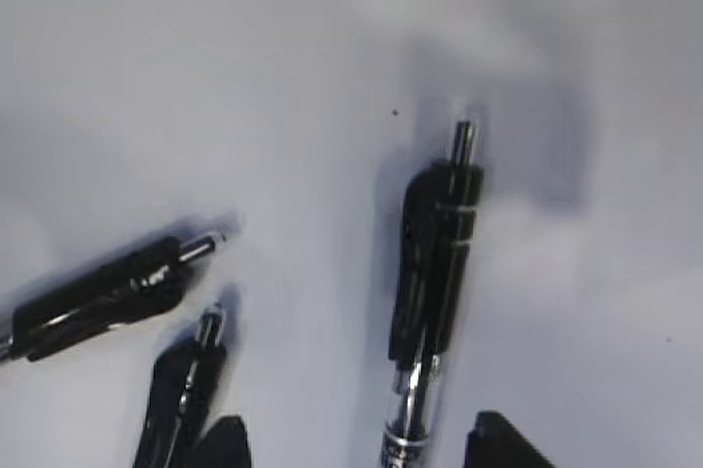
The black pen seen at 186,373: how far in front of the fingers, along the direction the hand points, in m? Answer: 0.037m
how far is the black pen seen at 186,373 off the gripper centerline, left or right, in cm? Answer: left: 3.9cm
